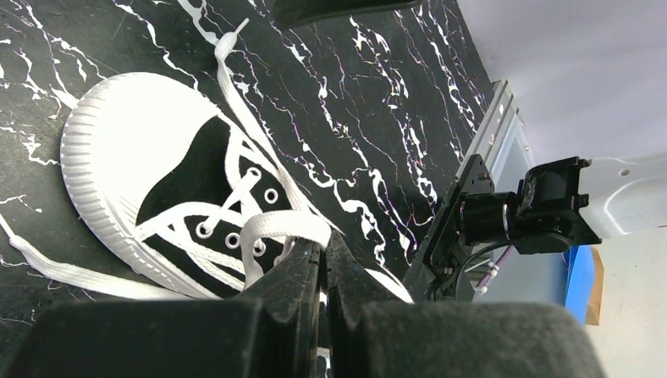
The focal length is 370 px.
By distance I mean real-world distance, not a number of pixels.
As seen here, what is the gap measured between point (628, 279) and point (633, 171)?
2536 millimetres

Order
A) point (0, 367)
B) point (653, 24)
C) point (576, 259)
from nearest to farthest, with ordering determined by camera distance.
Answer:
point (0, 367), point (653, 24), point (576, 259)

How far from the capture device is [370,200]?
35.4 centimetres

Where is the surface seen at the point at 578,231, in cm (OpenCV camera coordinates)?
(24.4, 4.3, 36.4)

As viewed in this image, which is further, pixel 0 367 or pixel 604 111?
pixel 604 111

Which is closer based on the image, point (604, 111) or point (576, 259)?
point (604, 111)

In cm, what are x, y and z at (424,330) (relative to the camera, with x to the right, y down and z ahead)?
(0.8, 1.2, 3.2)

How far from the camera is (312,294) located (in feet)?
0.285

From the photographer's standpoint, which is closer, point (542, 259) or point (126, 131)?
point (126, 131)

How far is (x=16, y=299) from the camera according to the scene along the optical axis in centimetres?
16.8

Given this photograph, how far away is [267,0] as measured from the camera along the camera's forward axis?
290mm

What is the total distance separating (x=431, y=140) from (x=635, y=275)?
256.8 cm

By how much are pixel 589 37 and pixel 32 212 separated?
65.0cm

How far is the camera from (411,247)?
1.291 ft

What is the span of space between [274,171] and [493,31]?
1.670ft

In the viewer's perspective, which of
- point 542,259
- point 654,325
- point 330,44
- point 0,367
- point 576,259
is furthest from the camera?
point 654,325

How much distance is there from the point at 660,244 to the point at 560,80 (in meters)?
2.451

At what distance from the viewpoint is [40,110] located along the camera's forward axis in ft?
0.596

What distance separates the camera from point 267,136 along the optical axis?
278 millimetres

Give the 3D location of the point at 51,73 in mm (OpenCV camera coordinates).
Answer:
(-147, -60, 186)

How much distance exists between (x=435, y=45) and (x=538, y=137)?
0.315 metres

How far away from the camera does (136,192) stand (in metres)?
0.174

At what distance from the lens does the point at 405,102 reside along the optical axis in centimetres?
41.2
